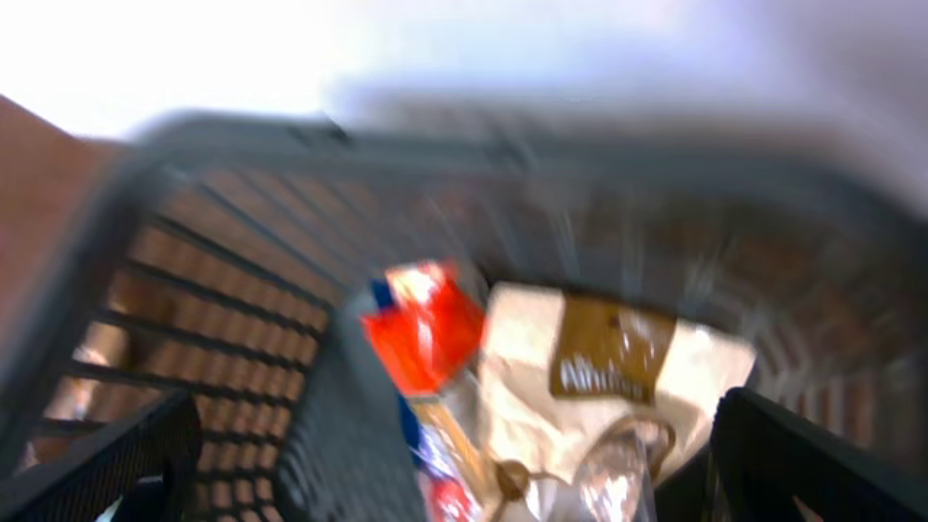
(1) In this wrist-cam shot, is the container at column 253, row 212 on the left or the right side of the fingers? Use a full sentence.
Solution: For alignment with the container at column 253, row 212, the direction of travel is left.
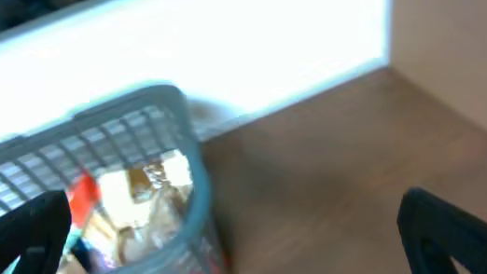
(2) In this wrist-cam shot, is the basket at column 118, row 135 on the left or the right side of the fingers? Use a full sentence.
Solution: For alignment with the basket at column 118, row 135, the direction of travel is left.
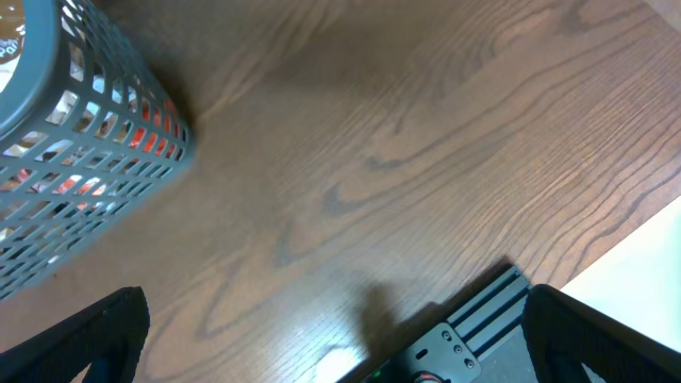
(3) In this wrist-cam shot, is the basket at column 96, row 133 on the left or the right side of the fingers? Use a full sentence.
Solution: For alignment with the basket at column 96, row 133, the direction of travel is left.
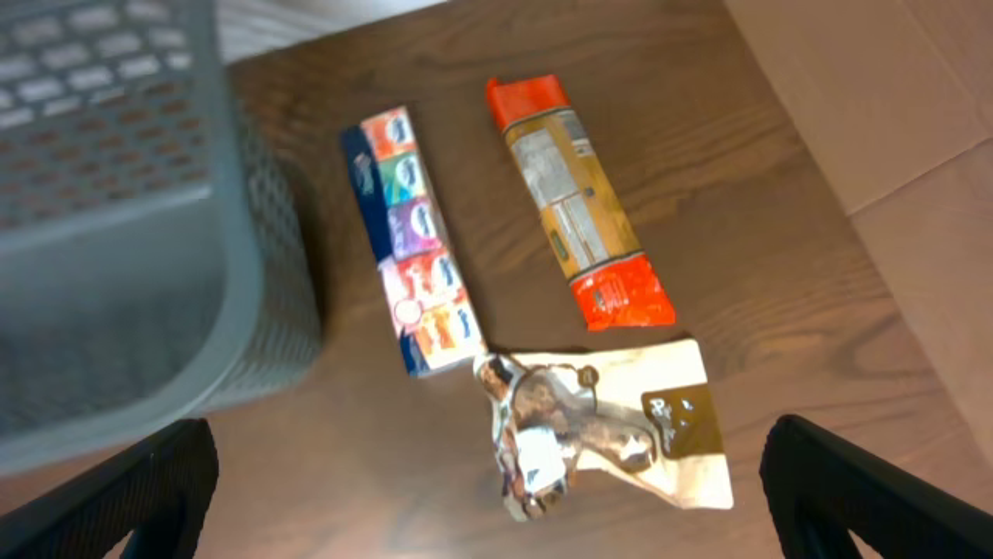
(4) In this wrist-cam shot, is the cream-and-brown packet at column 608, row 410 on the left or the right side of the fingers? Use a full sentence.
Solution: For alignment with the cream-and-brown packet at column 608, row 410, the direction of travel is right.
